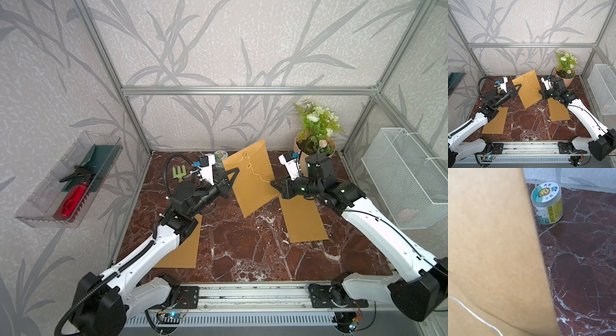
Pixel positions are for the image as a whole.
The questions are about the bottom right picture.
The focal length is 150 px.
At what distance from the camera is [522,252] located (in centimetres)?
7.6

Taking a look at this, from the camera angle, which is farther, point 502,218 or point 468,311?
point 468,311

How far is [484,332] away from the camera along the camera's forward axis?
11.1cm

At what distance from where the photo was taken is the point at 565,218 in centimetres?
50.3

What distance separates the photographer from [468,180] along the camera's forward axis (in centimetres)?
6.5

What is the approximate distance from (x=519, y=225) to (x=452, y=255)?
0.150ft

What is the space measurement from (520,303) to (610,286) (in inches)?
13.20

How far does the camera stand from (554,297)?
382 millimetres

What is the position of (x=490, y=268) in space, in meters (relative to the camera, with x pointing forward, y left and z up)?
(0.083, 0.025, -0.009)

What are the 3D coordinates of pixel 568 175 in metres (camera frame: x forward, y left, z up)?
(0.583, -0.119, 0.246)

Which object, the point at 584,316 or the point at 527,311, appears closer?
the point at 527,311

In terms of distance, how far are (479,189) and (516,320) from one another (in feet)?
0.255

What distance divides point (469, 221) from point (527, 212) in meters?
0.030

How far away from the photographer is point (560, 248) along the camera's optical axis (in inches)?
17.80

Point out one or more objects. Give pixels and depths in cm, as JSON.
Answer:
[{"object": "jar", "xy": [547, 204], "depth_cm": 44.1}]

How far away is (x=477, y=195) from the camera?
67 millimetres

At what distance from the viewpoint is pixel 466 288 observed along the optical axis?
0.307 feet

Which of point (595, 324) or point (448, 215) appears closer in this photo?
point (448, 215)
